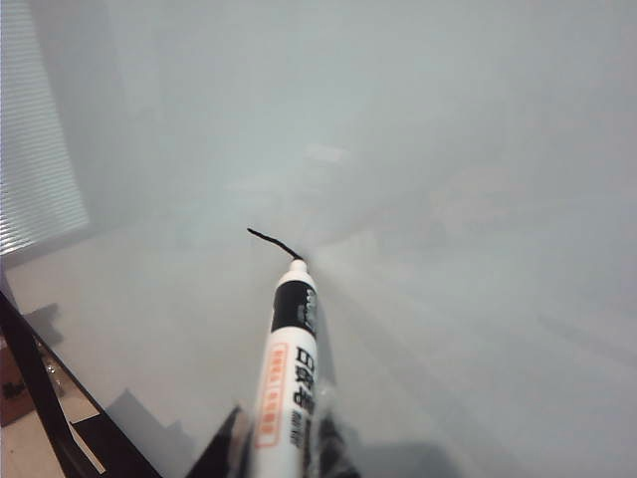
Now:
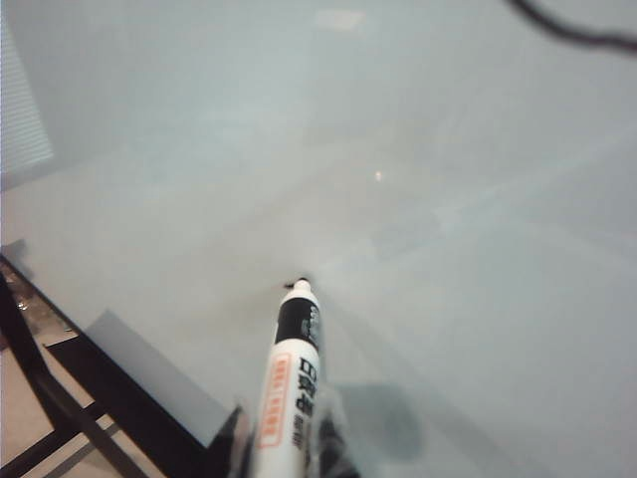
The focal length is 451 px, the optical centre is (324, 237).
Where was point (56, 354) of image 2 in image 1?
[80, 431]
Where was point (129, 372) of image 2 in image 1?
[142, 451]
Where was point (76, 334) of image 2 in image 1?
[98, 411]
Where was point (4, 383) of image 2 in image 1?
[29, 446]
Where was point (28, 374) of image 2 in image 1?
[52, 439]
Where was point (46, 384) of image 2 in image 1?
[68, 449]
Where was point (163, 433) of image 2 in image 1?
out of view
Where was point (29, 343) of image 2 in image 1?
[55, 408]
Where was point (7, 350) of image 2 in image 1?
[34, 413]
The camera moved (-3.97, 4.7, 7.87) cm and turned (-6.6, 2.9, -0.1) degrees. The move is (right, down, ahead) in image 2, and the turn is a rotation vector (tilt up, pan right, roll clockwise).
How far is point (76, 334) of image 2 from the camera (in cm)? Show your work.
Match in image 1: (98, 411)
Lens distortion: small
Without the rotation = (98, 411) rotated by (6.6, -2.9, 0.1) degrees = (77, 357)
Parallax in y = 357 - 334 = 23 px
Pixels from centre = 357 - 237 = 120 px
Depth = (focal length * move down - pixels from centre * move ahead) / parallax = (451 * 4.7 - 120 * 7.87) / 23 = (2119.7 - 944.4) / 23 = 1175.3 / 23 = 51.1 cm
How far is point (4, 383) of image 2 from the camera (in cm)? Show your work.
Match in image 1: (29, 446)
Lens distortion: small
Without the rotation = (29, 446) rotated by (6.6, -2.9, 0.1) degrees = (10, 391)
Parallax in y = 391 - 383 = 8 px, too small to triangulate
Estimated depth ~ 118.3 cm
